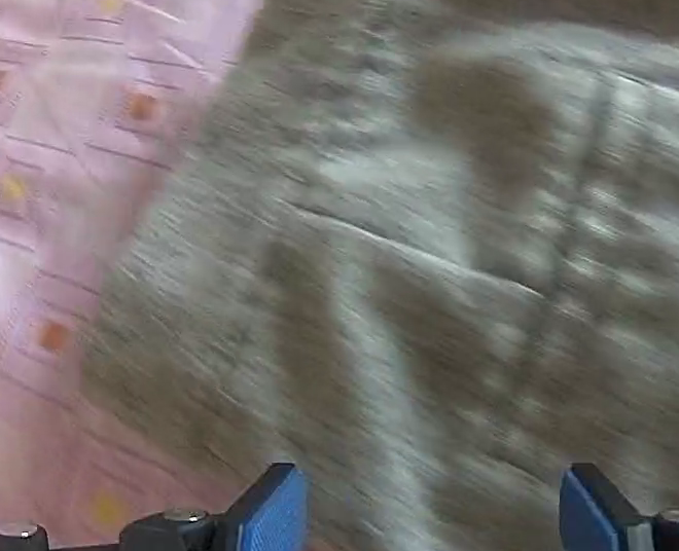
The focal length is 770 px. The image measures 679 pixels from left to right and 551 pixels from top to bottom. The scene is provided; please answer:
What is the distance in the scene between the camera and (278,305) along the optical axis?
0.691 ft

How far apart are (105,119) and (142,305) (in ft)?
0.296

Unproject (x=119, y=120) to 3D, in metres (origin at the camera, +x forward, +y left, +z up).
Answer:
(0.274, 0.082, 0.057)

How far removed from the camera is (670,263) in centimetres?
18.8

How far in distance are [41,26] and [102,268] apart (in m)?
0.125

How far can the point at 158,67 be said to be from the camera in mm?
279

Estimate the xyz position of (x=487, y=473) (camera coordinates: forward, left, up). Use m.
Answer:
(0.185, -0.036, -0.049)

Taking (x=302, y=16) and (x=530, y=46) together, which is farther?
(x=302, y=16)

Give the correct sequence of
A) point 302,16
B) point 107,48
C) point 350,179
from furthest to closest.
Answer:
point 107,48 → point 302,16 → point 350,179

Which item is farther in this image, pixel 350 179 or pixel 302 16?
pixel 302 16

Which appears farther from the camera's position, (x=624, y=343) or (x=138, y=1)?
(x=138, y=1)

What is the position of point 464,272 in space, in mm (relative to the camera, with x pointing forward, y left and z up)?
(202, -33, 1)

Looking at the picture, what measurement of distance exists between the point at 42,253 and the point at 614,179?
0.633ft

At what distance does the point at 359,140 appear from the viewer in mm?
226

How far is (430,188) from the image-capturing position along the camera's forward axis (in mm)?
215

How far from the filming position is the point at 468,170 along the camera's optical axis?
0.214 m

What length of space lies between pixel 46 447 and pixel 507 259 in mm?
159

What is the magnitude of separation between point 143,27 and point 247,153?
0.094 m

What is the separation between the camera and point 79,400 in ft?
0.792

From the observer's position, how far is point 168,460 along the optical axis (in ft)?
0.730

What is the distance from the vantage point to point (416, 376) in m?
0.196

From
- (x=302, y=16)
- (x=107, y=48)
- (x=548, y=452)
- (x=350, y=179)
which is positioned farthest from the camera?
(x=107, y=48)

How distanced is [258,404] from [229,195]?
0.065 m
